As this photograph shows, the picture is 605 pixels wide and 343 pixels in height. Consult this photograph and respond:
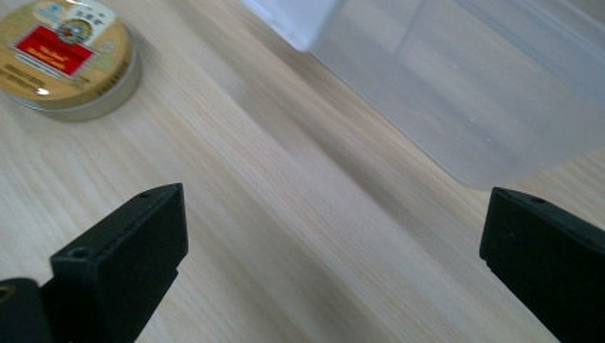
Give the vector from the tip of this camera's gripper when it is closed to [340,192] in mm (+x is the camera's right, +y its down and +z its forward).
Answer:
(13, 3, 63)

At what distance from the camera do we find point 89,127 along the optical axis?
0.177m

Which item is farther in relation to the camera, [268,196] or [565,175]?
[565,175]

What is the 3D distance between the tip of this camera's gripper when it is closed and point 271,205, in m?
0.064

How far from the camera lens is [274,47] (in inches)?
8.13

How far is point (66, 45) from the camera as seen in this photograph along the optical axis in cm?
16.6

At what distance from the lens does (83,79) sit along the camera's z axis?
16.0 centimetres

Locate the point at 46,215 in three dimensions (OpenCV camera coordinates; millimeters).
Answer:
(-132, 22, 159)

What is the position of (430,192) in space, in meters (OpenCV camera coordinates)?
(0.075, 0.012, 0.180)

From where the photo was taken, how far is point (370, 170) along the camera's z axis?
18.2cm

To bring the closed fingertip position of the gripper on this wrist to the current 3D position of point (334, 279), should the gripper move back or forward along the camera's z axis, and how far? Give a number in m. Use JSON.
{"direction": "forward", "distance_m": 0.047}

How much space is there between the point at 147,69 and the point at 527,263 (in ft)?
0.692

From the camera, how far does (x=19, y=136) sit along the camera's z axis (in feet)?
0.564

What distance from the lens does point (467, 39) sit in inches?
4.90

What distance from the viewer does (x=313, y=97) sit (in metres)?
0.196

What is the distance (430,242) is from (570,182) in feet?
0.337

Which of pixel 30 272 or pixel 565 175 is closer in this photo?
pixel 30 272

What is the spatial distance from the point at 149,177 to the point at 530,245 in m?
0.169

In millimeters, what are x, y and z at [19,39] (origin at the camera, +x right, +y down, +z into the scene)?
(-150, -71, 164)

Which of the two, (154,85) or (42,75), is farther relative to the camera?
(154,85)

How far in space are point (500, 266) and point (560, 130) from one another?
0.078 m

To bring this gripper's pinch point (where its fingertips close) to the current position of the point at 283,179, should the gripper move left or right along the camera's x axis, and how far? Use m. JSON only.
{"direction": "left", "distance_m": 0.019}

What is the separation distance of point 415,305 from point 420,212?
4.9 centimetres

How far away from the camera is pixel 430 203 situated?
0.584 feet

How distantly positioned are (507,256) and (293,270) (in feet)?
0.334
